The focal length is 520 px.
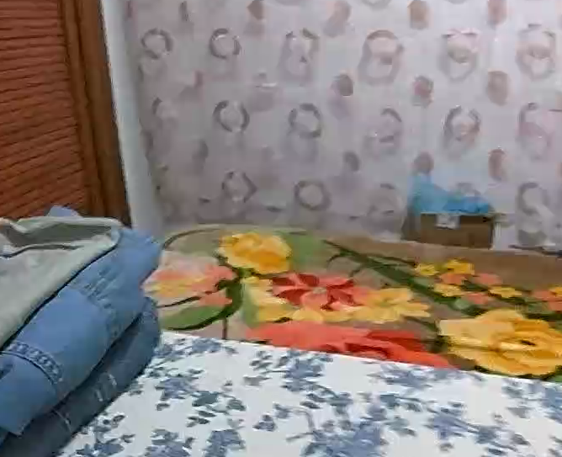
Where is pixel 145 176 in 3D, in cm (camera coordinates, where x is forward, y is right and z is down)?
(252.4, -64.8, -26.7)

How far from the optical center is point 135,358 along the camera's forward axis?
1.602 feet

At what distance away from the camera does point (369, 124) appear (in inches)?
83.46

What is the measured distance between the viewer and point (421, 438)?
377 mm

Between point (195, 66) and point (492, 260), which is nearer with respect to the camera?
point (492, 260)

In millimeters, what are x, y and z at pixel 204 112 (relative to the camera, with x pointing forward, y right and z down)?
(2327, -324, -527)

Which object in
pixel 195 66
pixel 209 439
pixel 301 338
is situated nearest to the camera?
pixel 209 439

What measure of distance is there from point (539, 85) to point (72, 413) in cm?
201.0

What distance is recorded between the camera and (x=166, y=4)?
2.227 m

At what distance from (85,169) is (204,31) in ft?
3.559

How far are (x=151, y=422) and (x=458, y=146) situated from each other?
188.7 cm

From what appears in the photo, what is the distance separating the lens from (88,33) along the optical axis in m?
1.418

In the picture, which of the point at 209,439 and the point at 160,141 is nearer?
the point at 209,439

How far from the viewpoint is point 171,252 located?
1427 mm

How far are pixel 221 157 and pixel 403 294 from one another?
1353 mm

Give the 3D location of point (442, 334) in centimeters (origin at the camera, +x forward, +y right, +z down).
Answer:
(104.6, 33.7, 20.4)

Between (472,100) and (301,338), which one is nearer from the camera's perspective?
(301,338)

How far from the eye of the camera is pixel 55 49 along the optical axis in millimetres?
1276

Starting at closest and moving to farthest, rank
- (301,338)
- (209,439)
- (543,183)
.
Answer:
(209,439), (301,338), (543,183)

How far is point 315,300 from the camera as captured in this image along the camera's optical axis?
120.0 centimetres

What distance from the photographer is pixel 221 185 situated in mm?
2410

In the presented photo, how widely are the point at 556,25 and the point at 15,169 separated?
1912 millimetres

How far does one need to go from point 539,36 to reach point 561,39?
8.8 centimetres
